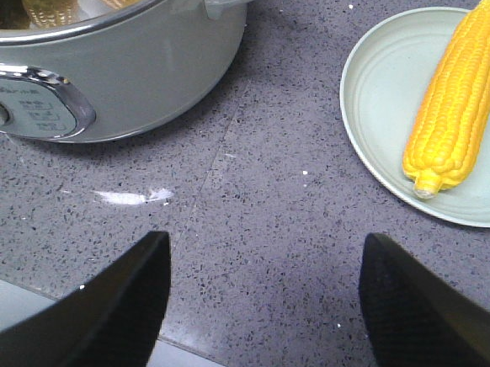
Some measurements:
Which half of the frame is the worse place to drop a tool that must not touch the pot @ column 103, row 75, right or left?
Options: left | right
Answer: left
If the cob @ column 442, row 146 is the target, which direction of camera turn would worsen the aim, right or left?
Options: left | right
Answer: left
